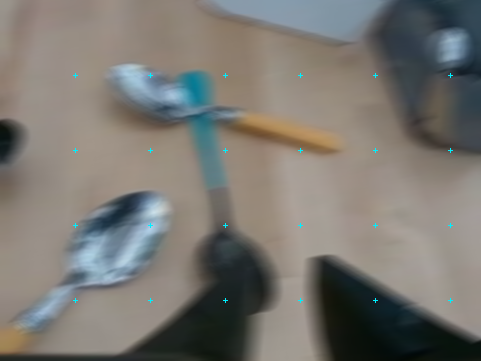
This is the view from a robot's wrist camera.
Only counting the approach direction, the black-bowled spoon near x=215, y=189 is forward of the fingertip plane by 171 mm.
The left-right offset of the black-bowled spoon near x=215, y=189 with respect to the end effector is 30 mm to the left.
